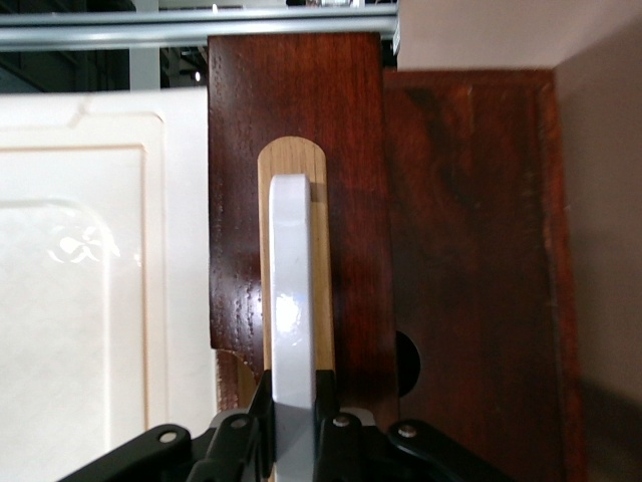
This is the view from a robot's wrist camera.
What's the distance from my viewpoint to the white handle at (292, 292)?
13.7 cm

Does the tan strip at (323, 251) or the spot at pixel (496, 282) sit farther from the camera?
The spot at pixel (496, 282)

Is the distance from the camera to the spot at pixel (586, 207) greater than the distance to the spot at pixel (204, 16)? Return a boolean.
False

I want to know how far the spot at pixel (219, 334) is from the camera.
16.9 cm

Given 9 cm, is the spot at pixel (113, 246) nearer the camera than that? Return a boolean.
False

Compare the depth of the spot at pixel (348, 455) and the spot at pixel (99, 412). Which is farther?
The spot at pixel (99, 412)

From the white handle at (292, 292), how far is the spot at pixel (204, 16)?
77.0 cm

